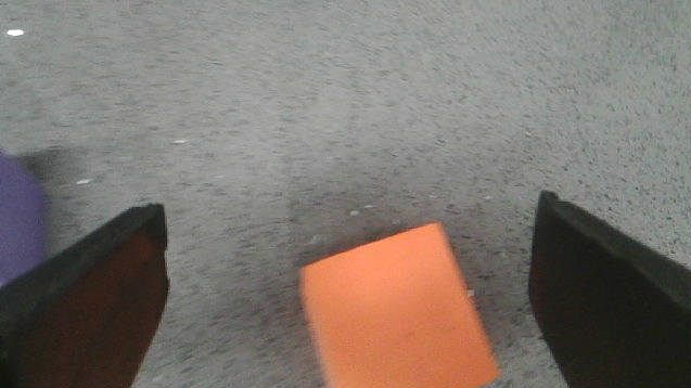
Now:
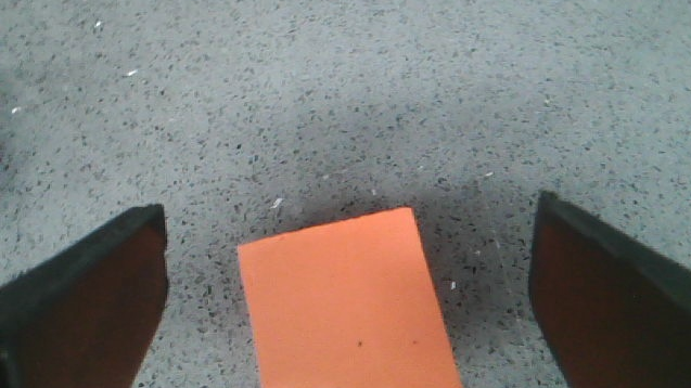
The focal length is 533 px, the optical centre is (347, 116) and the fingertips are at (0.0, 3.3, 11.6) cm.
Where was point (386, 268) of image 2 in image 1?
[425, 270]
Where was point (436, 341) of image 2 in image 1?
[472, 326]
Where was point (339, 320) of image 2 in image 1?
[391, 317]
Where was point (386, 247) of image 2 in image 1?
[423, 254]
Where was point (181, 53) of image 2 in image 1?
[223, 120]
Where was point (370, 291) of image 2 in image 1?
[414, 290]
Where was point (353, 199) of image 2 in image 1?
[379, 229]
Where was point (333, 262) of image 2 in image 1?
[382, 271]
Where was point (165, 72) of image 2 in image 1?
[211, 137]
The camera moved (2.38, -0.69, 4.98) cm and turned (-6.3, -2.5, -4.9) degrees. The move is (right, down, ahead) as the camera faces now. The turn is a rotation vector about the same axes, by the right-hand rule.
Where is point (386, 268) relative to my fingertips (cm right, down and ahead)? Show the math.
Match in image 1: (425, 270)
Lens distortion: small
With the camera's turn undone = (425, 270) rotated by (6.3, 2.5, 4.9) degrees = (436, 216)
Parallax in y = 216 - 268 = -52 px
Pixels from centre = 216 - 116 = 100 px
Depth = (focal length * move down - pixels from centre * move ahead) / parallax = (533 * (-0.69) - 100 * 4.98) / (-52) = (-367.77 - 498) / (-52) = -865.77 / (-52) = 16.6 cm
Right of the camera = (x - centre x) * depth / focal length = (386 - 347) * 16.6 / 533 = 1.2 cm
Down from the camera = (y - centre y) * depth / focal length = (268 - 116) * 16.6 / 533 = 4.7 cm
From the fingertips = (right, down, depth) - fingertips = (1.2, 4.7, 16.6) - (0.0, 3.3, 11.6) = (1.2, 1.4, 5.0) cm
Between the fingers? no
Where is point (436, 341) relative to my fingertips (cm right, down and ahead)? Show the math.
Match in image 1: (472, 326)
Lens distortion: small
With the camera's turn undone = (472, 326) rotated by (6.3, 2.5, 4.9) degrees = (476, 273)
Parallax in y = 273 - 341 = -68 px
Pixels from centre = 273 - 116 = 157 px
Depth = (focal length * move down - pixels from centre * move ahead) / parallax = (533 * (-0.69) - 157 * 4.98) / (-68) = (-367.77 - 781.86) / (-68) = -1149.63 / (-68) = 16.9 cm
Right of the camera = (x - centre x) * depth / focal length = (436 - 347) * 16.9 / 533 = 2.8 cm
Down from the camera = (y - centre y) * depth / focal length = (341 - 116) * 16.9 / 533 = 7.1 cm
From the fingertips = (right, down, depth) - fingertips = (2.8, 7.1, 16.9) - (0.0, 3.3, 11.6) = (2.8, 3.8, 5.3) cm
Between the fingers? no
